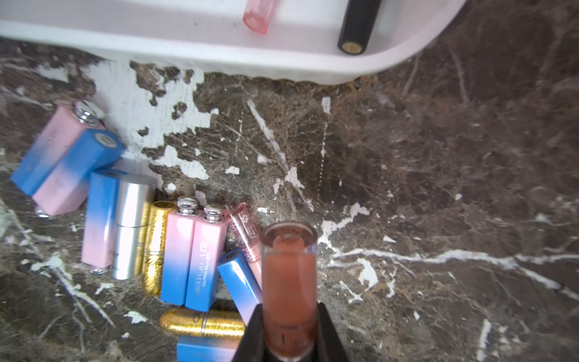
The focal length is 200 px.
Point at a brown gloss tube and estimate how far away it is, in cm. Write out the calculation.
Location: (288, 239)
Edges: (262, 291), (316, 291)
Size in the image = 316 - 262 = 54 px
Actual size: about 2.0 cm
Distance from the camera = focal length * actual size / size in the image = 200 * 2.0 / 54 = 7.4 cm
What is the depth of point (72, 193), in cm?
15.1
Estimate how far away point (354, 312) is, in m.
0.18
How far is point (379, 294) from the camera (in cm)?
17.3
